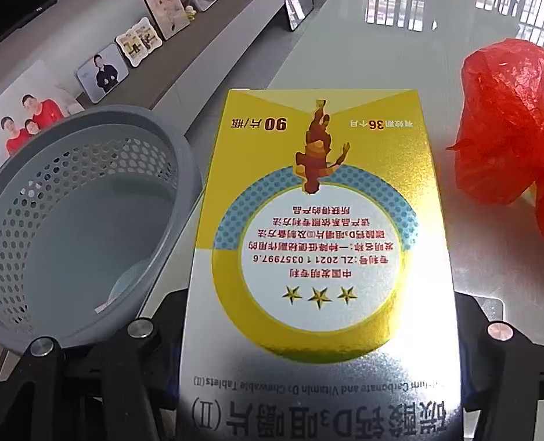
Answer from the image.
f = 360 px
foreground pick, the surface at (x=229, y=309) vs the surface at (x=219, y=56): The surface at (x=229, y=309).
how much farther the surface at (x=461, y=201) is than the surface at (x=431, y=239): 13.3 centimetres.
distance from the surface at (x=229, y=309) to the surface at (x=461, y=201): 19.5 centimetres.
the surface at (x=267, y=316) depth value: 7.9 centimetres.
